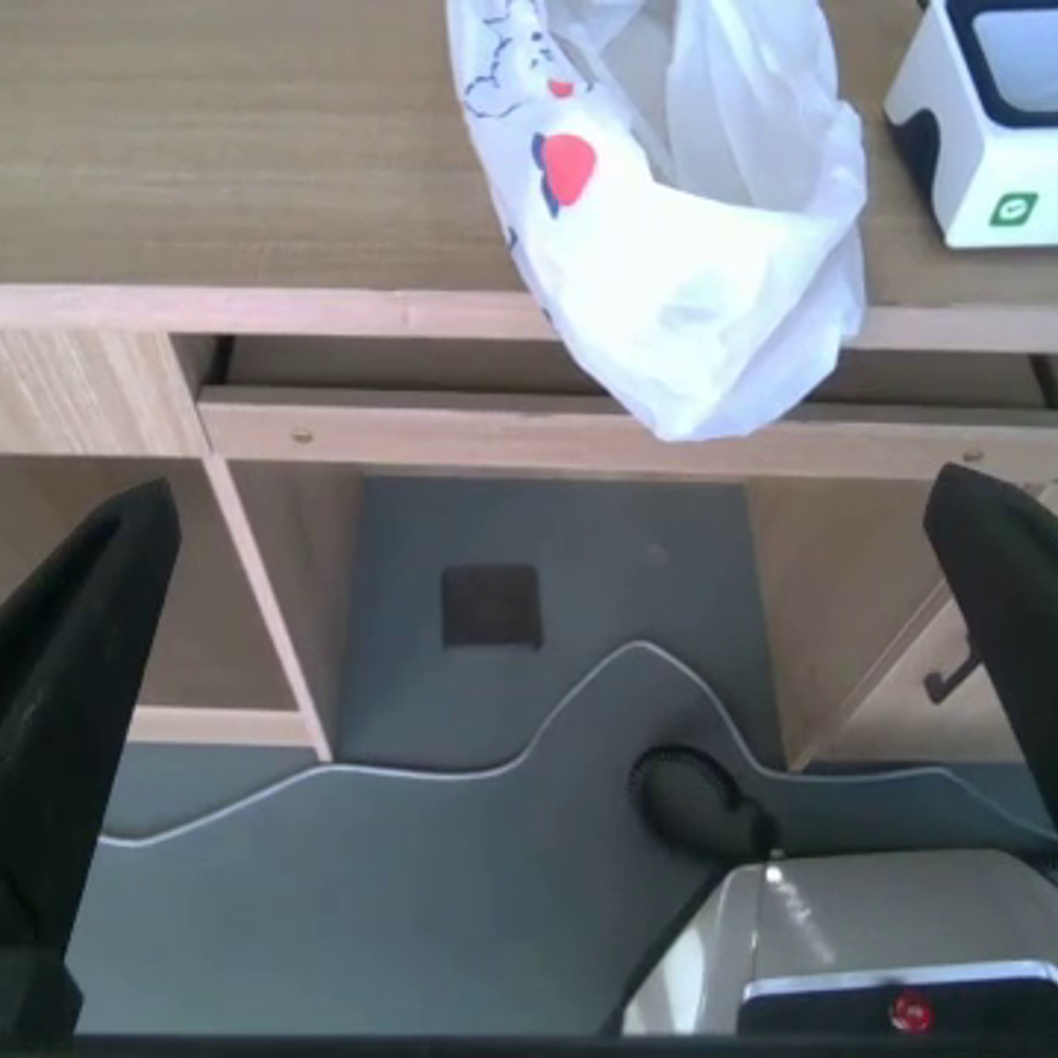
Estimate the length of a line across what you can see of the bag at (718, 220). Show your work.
Real size ≈ 13.7 cm
Opposite edges: (501, 220), (853, 220)
Apparent size = 853 - 501 = 352 px
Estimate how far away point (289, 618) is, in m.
0.80
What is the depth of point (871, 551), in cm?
81.7
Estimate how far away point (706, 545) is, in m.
1.18
